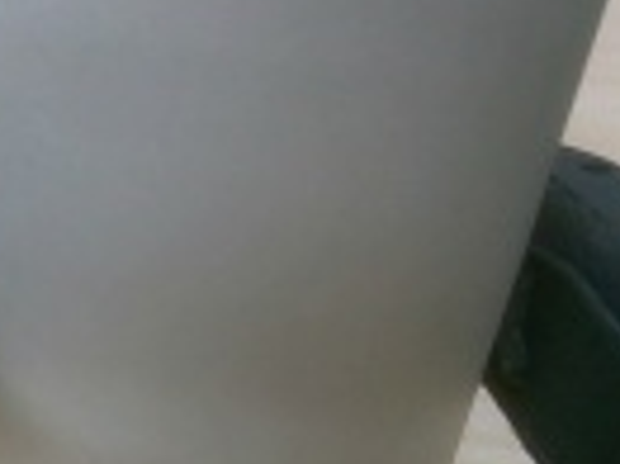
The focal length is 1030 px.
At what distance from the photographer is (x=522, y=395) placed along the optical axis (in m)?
0.09

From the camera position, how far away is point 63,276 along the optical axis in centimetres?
6.5

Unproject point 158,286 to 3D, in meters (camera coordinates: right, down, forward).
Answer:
(-0.010, 0.003, 0.064)

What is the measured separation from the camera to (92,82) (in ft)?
0.18

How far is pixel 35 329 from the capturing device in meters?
0.07

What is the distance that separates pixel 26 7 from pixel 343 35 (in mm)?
17

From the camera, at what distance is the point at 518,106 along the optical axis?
0.213 ft

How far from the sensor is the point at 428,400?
0.08m

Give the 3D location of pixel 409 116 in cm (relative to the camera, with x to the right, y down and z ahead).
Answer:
(0.5, -0.7, 6.0)

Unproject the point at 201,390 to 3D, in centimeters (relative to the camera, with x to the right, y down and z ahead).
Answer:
(-0.7, 1.1, 7.0)

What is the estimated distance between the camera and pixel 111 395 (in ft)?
0.23

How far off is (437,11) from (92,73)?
0.062 feet

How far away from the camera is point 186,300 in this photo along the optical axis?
0.07 metres

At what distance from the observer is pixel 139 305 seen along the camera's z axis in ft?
0.21

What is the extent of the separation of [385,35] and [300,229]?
0.01 m
